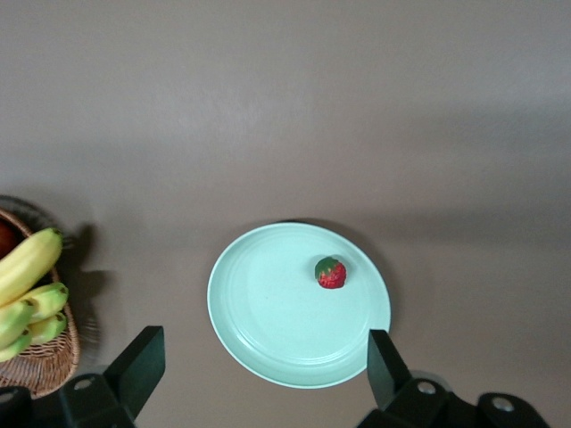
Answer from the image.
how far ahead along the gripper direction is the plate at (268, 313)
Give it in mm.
234 mm from the fingertips.
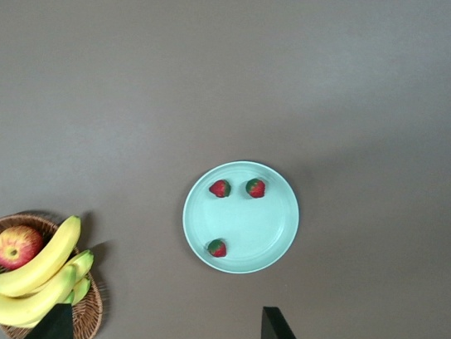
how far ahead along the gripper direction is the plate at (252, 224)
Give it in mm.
413 mm from the fingertips.
